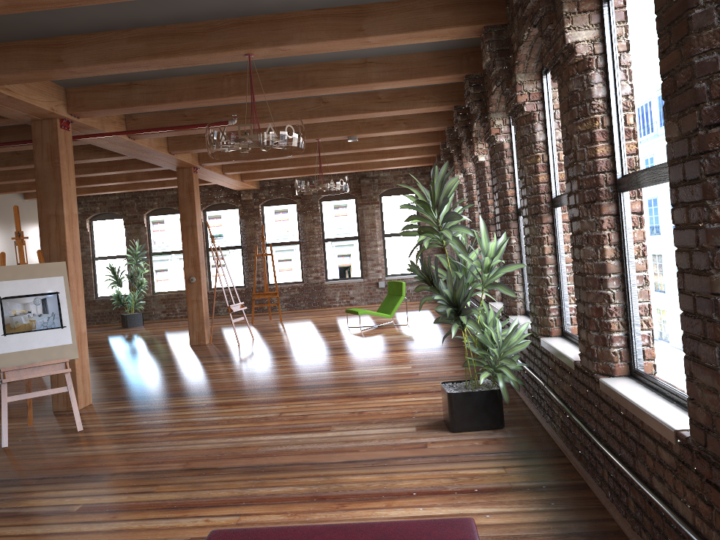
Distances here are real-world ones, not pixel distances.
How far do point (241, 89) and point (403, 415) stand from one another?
3618 millimetres

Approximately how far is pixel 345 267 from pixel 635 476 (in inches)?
519

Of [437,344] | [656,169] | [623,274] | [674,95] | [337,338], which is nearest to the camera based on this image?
[674,95]

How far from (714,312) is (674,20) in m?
1.00

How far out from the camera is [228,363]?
29.9 feet

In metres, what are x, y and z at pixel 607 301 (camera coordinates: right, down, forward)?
(1.31, 0.16, 3.46)

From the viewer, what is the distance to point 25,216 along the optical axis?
47.2 ft

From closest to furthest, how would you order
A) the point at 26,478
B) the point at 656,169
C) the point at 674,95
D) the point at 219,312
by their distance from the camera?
1. the point at 674,95
2. the point at 656,169
3. the point at 26,478
4. the point at 219,312

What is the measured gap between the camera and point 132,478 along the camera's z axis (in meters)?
4.55

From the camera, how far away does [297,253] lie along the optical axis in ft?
52.8

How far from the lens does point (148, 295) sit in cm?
1627

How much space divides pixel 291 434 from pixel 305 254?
35.3ft

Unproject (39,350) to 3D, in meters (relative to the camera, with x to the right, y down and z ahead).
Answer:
(-2.93, 0.74, 5.95)

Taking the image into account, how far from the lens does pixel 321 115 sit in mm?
8009

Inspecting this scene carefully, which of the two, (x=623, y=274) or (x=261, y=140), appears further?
(x=261, y=140)

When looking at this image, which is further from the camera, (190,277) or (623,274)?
(190,277)

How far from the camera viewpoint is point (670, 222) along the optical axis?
9.20 ft

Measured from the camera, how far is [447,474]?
4.17m

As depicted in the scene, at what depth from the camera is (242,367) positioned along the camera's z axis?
867 cm

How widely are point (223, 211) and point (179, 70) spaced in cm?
993

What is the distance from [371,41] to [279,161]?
754 centimetres

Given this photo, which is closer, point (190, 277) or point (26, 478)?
point (26, 478)

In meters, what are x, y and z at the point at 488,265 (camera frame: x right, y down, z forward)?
(0.94, -0.03, 4.79)
